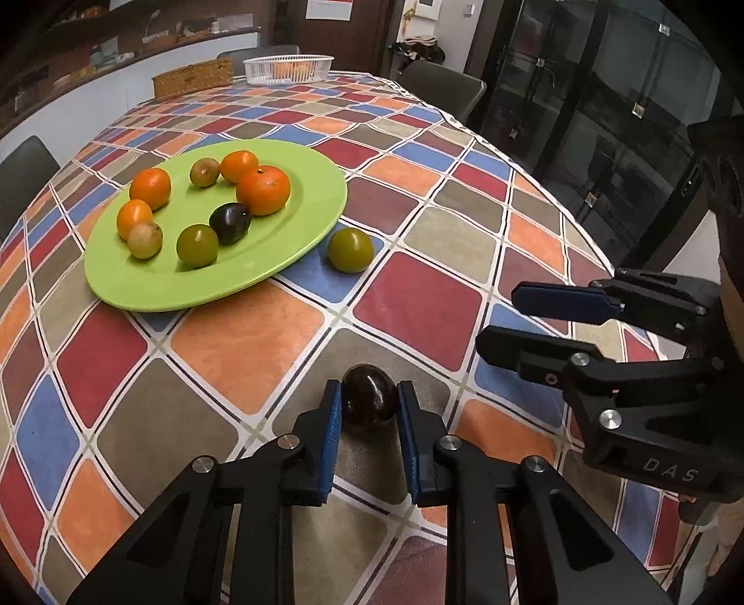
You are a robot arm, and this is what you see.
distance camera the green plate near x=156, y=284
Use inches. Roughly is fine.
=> About 5 inches.
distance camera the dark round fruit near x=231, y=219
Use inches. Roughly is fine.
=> About 6 inches.
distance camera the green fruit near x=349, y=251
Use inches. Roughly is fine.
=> About 6 inches.
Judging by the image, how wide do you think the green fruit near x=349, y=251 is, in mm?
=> About 28 millimetres.
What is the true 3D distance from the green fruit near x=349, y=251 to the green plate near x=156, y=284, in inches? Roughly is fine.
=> About 5 inches.
